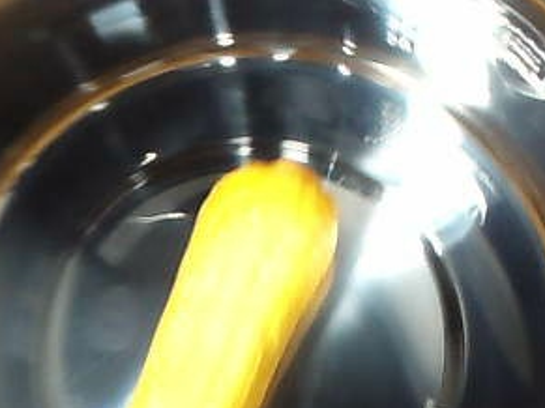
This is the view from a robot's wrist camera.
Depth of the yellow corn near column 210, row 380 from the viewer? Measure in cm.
Roughly 21.4 centimeters from the viewpoint.
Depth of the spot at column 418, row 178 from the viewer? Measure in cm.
I'd say 28.8 centimeters.
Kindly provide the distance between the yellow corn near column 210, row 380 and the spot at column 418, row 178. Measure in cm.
11.1 centimeters or so.
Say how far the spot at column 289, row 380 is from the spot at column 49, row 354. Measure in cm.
I get 8.5 centimeters.
